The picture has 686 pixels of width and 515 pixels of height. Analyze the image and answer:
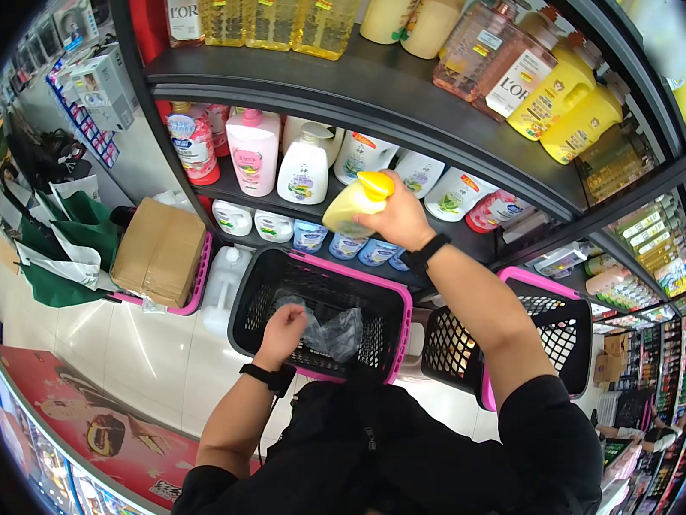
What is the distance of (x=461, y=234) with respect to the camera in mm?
706

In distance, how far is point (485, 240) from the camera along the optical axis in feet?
2.288

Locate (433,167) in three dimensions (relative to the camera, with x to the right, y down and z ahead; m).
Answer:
(0.201, -0.200, 0.542)

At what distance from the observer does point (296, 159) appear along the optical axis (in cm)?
46.6

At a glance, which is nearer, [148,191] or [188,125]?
[188,125]

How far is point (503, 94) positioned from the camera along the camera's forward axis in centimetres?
29.8

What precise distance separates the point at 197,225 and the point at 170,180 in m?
0.221

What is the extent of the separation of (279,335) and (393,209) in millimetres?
286

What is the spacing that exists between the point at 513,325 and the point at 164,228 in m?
0.926

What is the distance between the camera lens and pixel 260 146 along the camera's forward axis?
432mm

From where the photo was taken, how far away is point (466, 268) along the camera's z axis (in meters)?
0.343

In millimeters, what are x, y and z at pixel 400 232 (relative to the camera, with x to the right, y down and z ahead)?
(88, -39, 399)

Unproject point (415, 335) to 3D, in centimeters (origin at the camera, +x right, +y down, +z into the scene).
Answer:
(42.2, 46.4, 146.8)

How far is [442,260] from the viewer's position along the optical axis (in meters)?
0.368

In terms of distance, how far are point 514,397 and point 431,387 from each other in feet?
6.240

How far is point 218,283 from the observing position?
0.904 meters

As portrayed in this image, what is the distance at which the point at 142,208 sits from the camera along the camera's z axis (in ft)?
2.230

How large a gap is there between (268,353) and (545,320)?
0.999 metres

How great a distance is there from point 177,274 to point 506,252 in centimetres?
101.2
